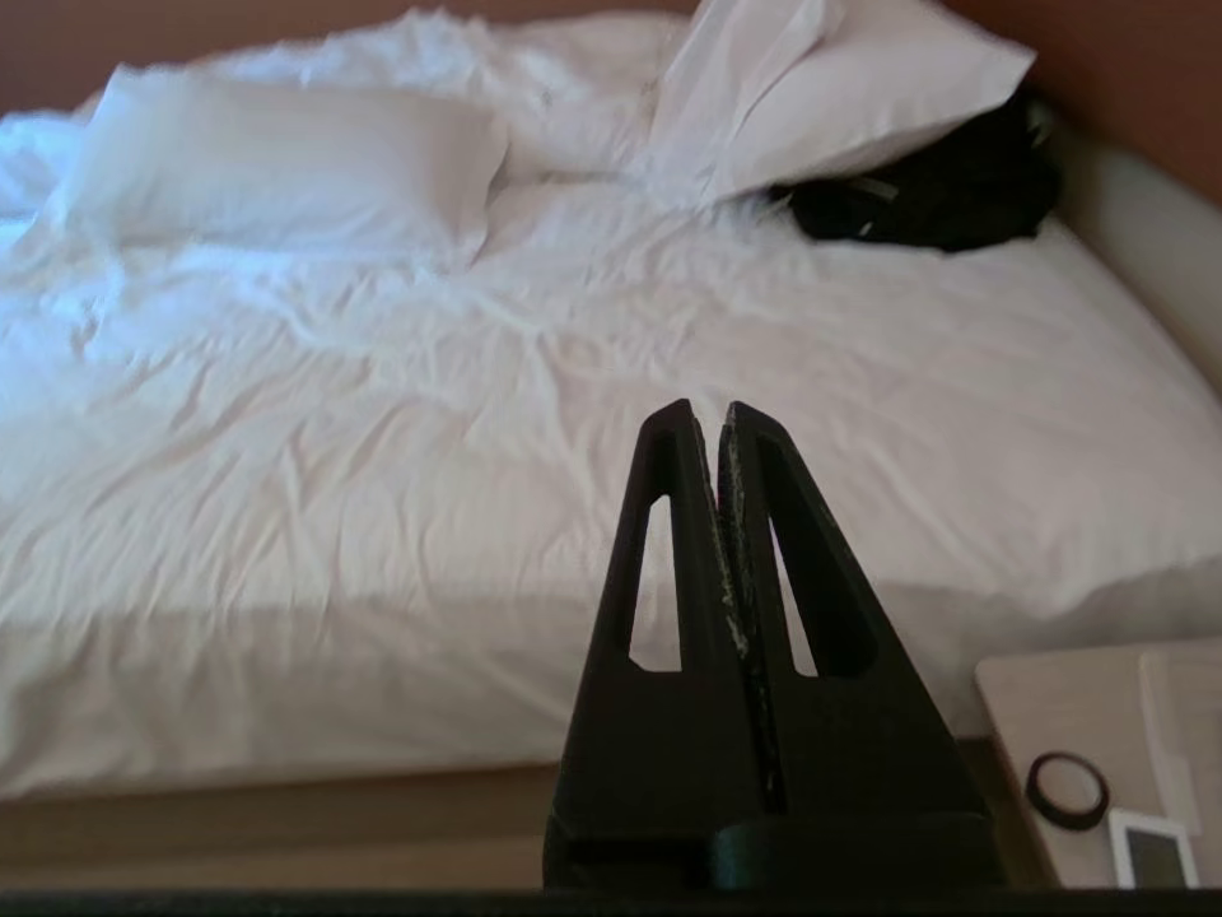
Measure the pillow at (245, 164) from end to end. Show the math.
True span ≈ 70.9 cm
Opposite edges: (81, 152), (491, 183)
Apparent span = √((491 - 81)² + (183 - 152)²) = 411 px
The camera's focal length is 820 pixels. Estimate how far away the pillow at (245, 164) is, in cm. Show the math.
Depth = focal length · true span / apparent span = 820 · 70.9 / 411 = 141.5 cm
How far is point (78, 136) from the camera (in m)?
1.52
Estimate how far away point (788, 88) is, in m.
1.25
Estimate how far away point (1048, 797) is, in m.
0.62
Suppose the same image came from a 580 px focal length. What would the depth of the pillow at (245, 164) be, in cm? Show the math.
Depth = focal length · true span / apparent span = 580 · 70.9 / 411 = 100.1 cm
